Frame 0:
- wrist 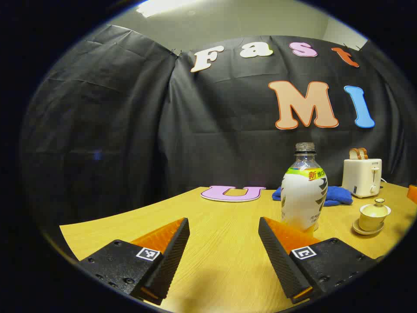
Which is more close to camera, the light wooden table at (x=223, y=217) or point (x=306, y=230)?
point (x=306, y=230)
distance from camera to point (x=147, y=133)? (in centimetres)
It's 80.2 cm away.
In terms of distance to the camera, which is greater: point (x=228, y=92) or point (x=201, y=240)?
That's point (x=228, y=92).
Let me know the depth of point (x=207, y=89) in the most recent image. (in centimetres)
Maybe 85.4 cm.
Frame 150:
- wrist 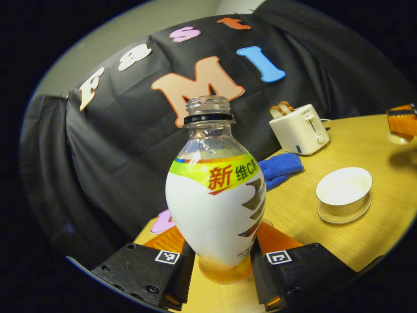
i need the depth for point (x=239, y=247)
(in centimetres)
Estimated at 7.2 cm.
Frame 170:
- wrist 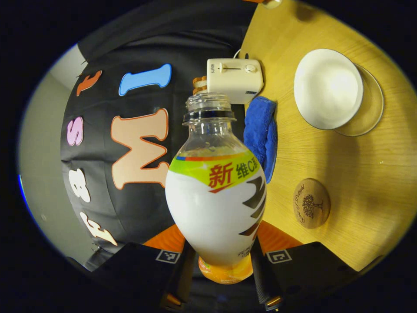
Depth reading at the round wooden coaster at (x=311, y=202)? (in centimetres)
Estimated at 18.5 cm.
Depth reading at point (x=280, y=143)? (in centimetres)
It's roughly 32.2 cm from the lens.
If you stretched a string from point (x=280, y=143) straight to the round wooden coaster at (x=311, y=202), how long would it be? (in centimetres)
I'd say 19.2 cm.
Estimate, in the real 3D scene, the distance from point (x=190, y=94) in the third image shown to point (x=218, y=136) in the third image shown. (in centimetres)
About 60.6 cm apart.
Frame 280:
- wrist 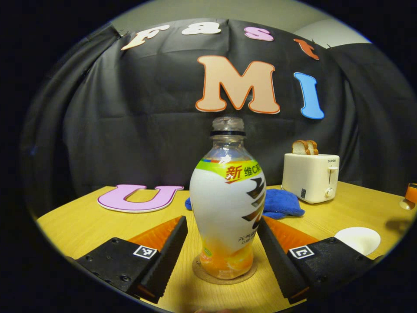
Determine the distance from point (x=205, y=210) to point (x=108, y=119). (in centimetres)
My estimate is 73.5 cm.
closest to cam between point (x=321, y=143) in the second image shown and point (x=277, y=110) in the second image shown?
The nearer one is point (x=321, y=143) in the second image shown.
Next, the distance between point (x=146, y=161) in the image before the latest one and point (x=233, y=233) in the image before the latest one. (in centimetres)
It comes to 60.8 cm.
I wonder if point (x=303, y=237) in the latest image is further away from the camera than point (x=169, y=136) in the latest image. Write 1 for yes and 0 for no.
0
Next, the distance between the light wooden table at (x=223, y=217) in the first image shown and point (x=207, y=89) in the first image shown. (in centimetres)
Roughly 87.0 cm.
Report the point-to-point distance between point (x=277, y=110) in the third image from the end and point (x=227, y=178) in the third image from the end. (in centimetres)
Best guess: 52.8 cm.
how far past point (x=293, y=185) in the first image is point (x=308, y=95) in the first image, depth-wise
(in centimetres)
Roughly 40.5 cm farther from the camera.
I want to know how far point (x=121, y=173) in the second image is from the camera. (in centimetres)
About 68.1 cm.
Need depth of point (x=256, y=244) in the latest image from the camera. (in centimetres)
That's 20.6 cm.
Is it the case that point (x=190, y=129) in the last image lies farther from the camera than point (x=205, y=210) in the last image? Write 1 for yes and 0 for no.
1
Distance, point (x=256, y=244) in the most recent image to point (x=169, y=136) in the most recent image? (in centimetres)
roughly 54.1 cm
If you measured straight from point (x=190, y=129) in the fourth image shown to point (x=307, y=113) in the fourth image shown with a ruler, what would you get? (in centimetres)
About 58.2 cm.
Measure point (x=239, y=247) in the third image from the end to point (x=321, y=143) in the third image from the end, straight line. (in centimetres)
Roughly 48.6 cm in a straight line.
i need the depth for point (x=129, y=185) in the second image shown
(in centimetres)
Estimated at 68.9 cm.
